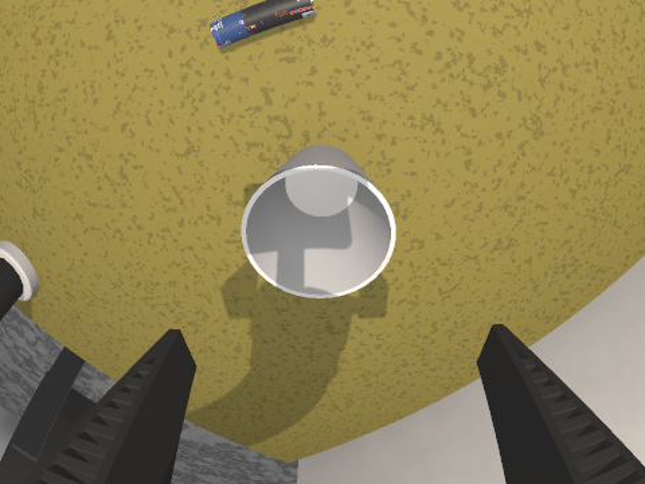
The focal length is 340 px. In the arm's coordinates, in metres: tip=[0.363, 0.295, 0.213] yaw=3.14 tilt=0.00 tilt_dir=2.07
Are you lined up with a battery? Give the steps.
Battery: at (258, 19)
Going straight down, the gripper lands at: (333, 159)
Offset right in the picture ~ -0.046 m
Offset up in the picture ~ 0.096 m
Picture right, in the arm's axes = (cos(yaw), sin(yaw)) = (cos(3.14), sin(3.14)) = (-1.000, 0.002)
Picture up, in the arm's axes = (-sin(yaw), cos(yaw)) = (-0.002, -1.000)
Move = offset right * picture right + offset up * picture up = -0.046 * (-1.000, 0.002) + 0.096 * (-0.002, -1.000) = (0.046, -0.096) m
Goal = tip + move = (0.363, 0.295) + (0.046, -0.096) = (0.409, 0.199) m
Distance to move = sqrt(0.046**2 + (-0.096)**2) = 0.106 m
Lined up (within 0.02 m)? 0.106 >= 0.02, so no
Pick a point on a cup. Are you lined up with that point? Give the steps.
Cup: at (319, 226)
Going straight down, the gripper lands at: (333, 159)
Offset right in the picture ~ -0.013 m
Offset up in the picture ~ -0.065 m
Picture right, in the arm's axes = (cos(yaw), sin(yaw)) = (cos(3.14), sin(3.14)) = (-1.000, 0.002)
Picture up, in the arm's axes = (-sin(yaw), cos(yaw)) = (-0.002, -1.000)
Move = offset right * picture right + offset up * picture up = -0.013 * (-1.000, 0.002) + (-0.065) * (-0.002, -1.000) = (0.013, 0.065) m
Goal = tip + move = (0.363, 0.295) + (0.013, 0.065) = (0.376, 0.360) m
Distance to move = sqrt(0.013**2 + 0.065**2) = 0.066 m
Lined up (within 0.02 m)? 0.066 >= 0.02, so no
